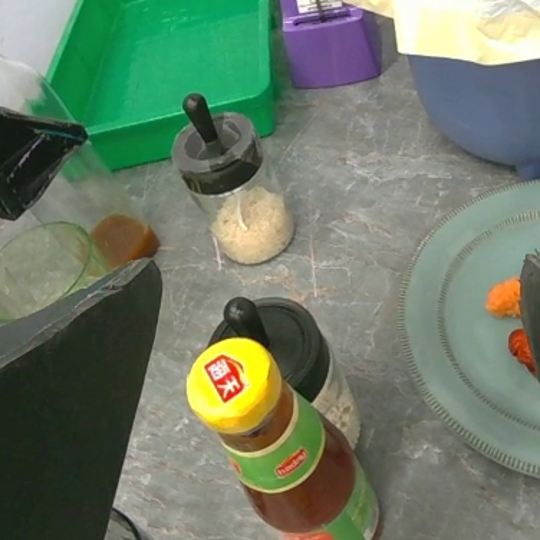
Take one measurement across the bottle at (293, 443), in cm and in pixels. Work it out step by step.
Physical size: about 4.2 cm
Edges: (239, 477), (327, 422)
Apparent size = sqrt((327 - 239)^2 + (477 - 422)^2) = 104 px
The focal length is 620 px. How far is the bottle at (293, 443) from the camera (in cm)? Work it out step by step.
Depth = focal length * physical size / apparent size = 620 * 4.2 / 104 = 25.0 cm
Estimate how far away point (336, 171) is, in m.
0.55
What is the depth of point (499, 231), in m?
0.46
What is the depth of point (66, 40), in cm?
69.3
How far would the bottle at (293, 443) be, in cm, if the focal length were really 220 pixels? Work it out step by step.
Depth = focal length * physical size / apparent size = 220 * 4.2 / 104 = 8.9 cm
